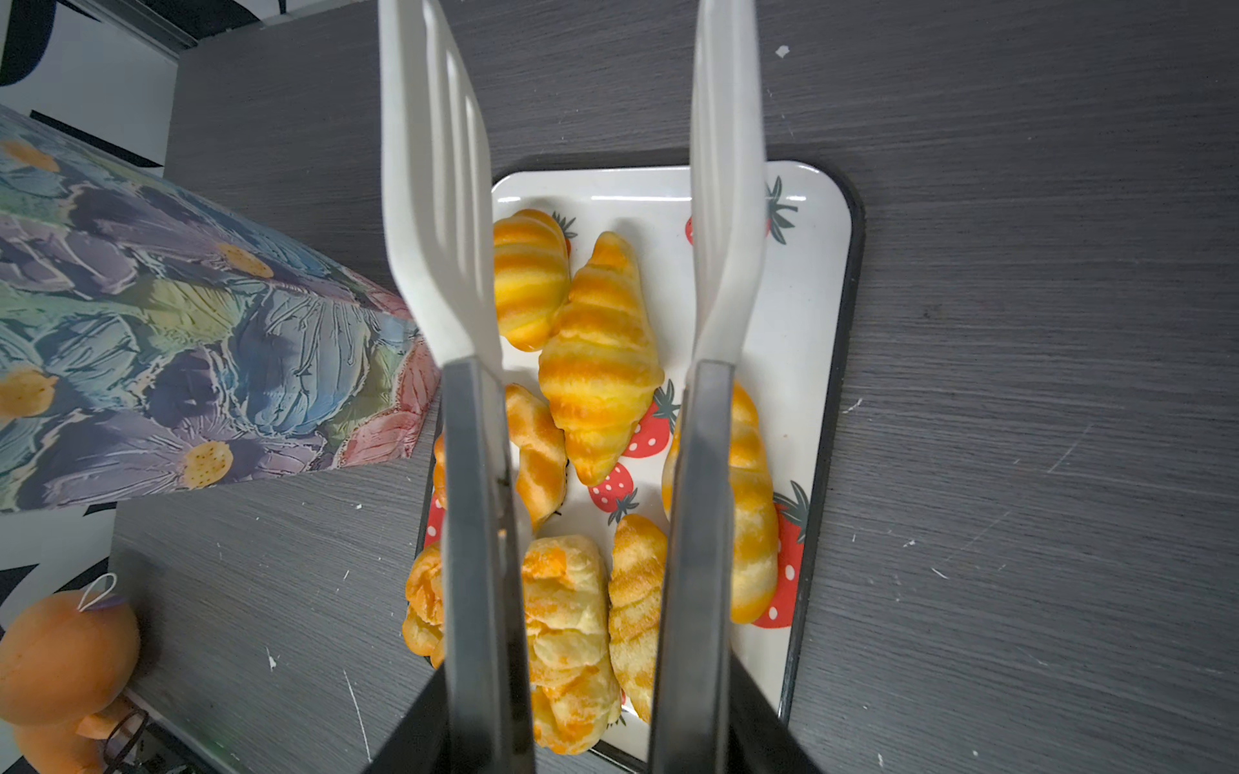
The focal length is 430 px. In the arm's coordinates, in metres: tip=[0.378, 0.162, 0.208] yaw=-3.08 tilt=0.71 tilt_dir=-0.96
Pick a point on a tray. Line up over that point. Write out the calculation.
Tray: at (639, 202)
Spot straight below the gripper: (586, 639)
Gap right in the picture ~ -0.041 m (measured parallel to the ground, though from here the point appears right of the landing spot)
Gap up in the picture ~ 0.195 m
Picture right, in the arm's axes = (cos(yaw), sin(yaw)) = (cos(-3.08), sin(-3.08)) = (-0.998, -0.062)
Picture up, in the arm's axes = (-sin(yaw), cos(yaw)) = (0.062, -0.998)
Move = gap right * picture right + gap up * picture up = -0.041 * (-0.998, -0.062) + 0.195 * (0.062, -0.998) = (0.053, -0.192) m
Goal = tip + move = (0.378, 0.162) + (0.053, -0.192) = (0.431, -0.030) m
Length of the move = sqrt(0.053**2 + (-0.192)**2) = 0.199 m
Lined up already (within 0.02 m)? 0.199 >= 0.02, so no
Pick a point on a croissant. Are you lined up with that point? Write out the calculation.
Croissant: at (600, 372)
Spot straight below the gripper: (586, 639)
Gap right in the picture ~ -0.053 m (measured parallel to the ground, though from here the point appears right of the landing spot)
Gap up in the picture ~ 0.079 m
Picture right, in the arm's axes = (cos(yaw), sin(yaw)) = (cos(-3.08), sin(-3.08)) = (-0.998, -0.062)
Picture up, in the arm's axes = (-sin(yaw), cos(yaw)) = (0.062, -0.998)
Move = gap right * picture right + gap up * picture up = -0.053 * (-0.998, -0.062) + 0.079 * (0.062, -0.998) = (0.058, -0.076) m
Goal = tip + move = (0.378, 0.162) + (0.058, -0.076) = (0.436, 0.086) m
Length of the move = sqrt(0.058**2 + (-0.076)**2) = 0.096 m
Lined up (within 0.02 m)? 0.096 >= 0.02, so no
